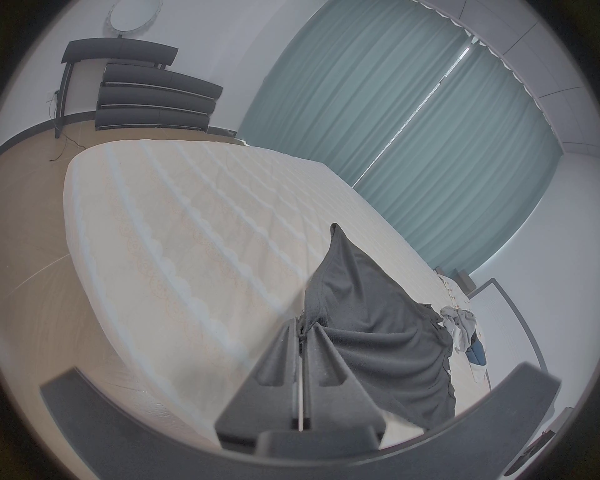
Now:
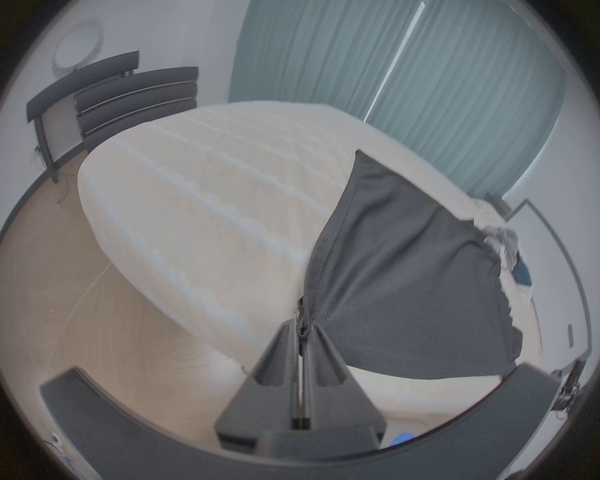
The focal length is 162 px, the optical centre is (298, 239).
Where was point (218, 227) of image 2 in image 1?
[166, 299]
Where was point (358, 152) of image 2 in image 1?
[335, 225]
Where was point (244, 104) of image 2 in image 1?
[243, 149]
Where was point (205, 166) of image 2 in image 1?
[175, 222]
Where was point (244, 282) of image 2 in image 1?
[177, 358]
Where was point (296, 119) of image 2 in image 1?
[285, 178]
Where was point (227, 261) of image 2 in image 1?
[167, 336]
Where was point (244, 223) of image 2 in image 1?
[190, 301]
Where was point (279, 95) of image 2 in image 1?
[284, 140]
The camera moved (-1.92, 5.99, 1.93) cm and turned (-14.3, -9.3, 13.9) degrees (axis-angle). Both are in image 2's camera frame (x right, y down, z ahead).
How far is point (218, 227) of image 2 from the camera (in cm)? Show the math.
In image 1: (166, 299)
Lens distortion: too large to triangulate
Estimated depth ~ 13.3 cm
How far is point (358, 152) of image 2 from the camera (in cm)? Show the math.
In image 1: (335, 225)
Lens distortion: too large to triangulate
Estimated depth ~ 37.4 cm
